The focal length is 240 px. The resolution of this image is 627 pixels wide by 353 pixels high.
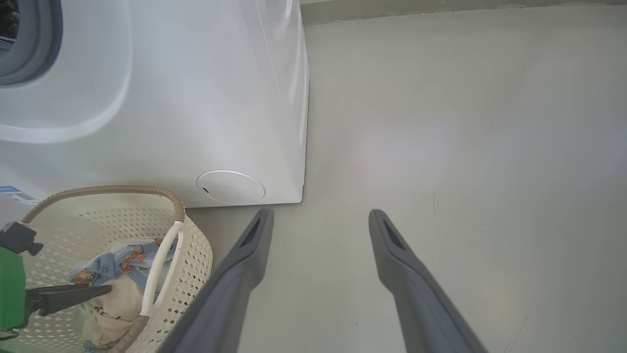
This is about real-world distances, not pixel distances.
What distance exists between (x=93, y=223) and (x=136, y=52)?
35.3 centimetres

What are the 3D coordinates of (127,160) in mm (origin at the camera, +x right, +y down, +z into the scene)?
(-257, -23, 322)

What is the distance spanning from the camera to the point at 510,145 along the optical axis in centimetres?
44.4

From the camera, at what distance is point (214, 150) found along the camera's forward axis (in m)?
0.308

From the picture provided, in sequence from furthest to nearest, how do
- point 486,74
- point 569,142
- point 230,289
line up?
point 486,74, point 569,142, point 230,289

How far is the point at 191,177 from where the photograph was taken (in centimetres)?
35.9

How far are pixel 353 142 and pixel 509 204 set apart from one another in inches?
11.32

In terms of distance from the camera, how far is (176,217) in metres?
0.291

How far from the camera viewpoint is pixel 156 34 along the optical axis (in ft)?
0.617

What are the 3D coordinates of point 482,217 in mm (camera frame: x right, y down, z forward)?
(271, 65, 381)

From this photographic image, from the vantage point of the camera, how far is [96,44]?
20.9 centimetres

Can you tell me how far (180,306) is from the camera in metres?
0.288

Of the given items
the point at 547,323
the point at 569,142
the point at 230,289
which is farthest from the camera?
the point at 569,142

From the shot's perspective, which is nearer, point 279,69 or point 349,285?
point 279,69

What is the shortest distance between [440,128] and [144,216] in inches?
22.53

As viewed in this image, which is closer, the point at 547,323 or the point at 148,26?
the point at 148,26

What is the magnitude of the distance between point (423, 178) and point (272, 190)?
0.269 meters

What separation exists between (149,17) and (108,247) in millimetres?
442

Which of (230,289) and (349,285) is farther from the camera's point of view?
(349,285)

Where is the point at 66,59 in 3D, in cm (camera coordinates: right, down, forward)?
(-24.4, -11.6, 22.0)

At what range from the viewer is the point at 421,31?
68.9 centimetres

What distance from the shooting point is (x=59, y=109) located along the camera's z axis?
0.268 metres

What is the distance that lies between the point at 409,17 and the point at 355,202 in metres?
0.670
